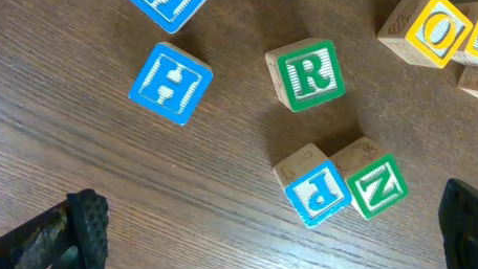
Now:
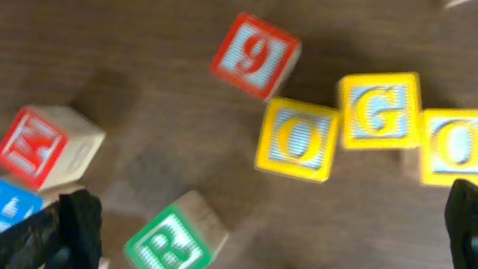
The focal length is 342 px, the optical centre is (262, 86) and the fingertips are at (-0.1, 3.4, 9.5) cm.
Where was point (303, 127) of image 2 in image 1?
[446, 24]
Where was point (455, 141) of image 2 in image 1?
out of view
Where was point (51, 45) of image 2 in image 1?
out of view
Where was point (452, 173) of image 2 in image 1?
out of view
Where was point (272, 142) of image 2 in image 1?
[422, 25]
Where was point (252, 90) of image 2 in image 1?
out of view
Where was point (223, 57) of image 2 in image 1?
out of view
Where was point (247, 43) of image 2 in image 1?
out of view
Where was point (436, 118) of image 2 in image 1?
out of view
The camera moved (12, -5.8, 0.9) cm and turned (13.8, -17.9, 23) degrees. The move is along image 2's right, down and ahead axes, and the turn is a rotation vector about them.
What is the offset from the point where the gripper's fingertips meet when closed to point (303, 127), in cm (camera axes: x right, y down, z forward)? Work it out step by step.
In image 1: (446, 24)
Lens distortion: small
Without the rotation = (446, 24) rotated by (-13.8, 17.9, -23) degrees = (567, -3)
Shift in x = 567 - 303 = 264 px
Pixels from centre = 567 - 262 = 305 px
Depth = (focal length * move right - pixels from centre * move ahead) / shift = (342 * 12 - 305 * 0.9) / 264 = (4104 - 274.5) / 264 = 3829.5 / 264 = 14.5 cm
Right of the camera = (x - centre x) * depth / focal length = (303 - 262) * 14.5 / 342 = 1.7 cm
Down from the camera = (y - centre y) * depth / focal length = (127 - 86) * 14.5 / 342 = 1.7 cm
From the fingertips = (right, down, depth) - fingertips = (1.7, 1.7, 14.5) - (-0.1, 3.4, 9.5) = (1.8, -1.7, 5.0) cm
If I closed now, would that point be between the fingertips? no
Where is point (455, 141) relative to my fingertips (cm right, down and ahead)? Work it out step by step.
In image 1: out of view, so can't triangulate
Depth ~ 13.5 cm
Right of the camera = (x - centre x) * depth / focal length = (455 - 262) * 13.5 / 342 = 7.6 cm
Down from the camera = (y - centre y) * depth / focal length = (141 - 86) * 13.5 / 342 = 2.2 cm
From the fingertips = (right, down, depth) - fingertips = (7.6, 2.2, 13.5) - (-0.1, 3.4, 9.5) = (7.7, -1.2, 4.0) cm
If I closed now, would that point be between the fingertips? no
